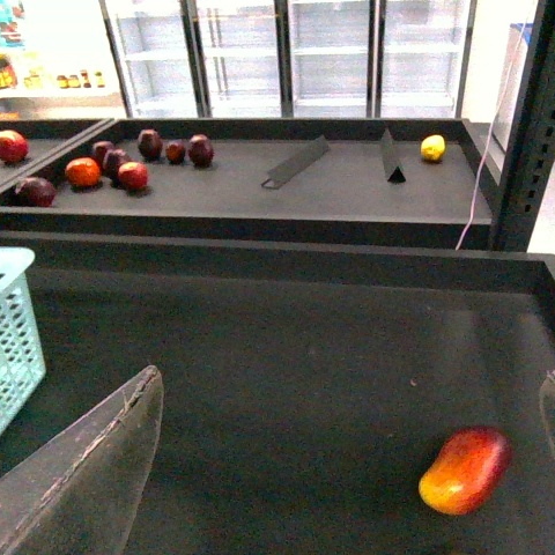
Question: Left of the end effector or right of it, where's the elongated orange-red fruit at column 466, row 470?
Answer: Right.

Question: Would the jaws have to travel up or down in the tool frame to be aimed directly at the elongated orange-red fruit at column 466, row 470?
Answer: Down.

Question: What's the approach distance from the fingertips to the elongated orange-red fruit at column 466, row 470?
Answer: About 22.8 centimeters.

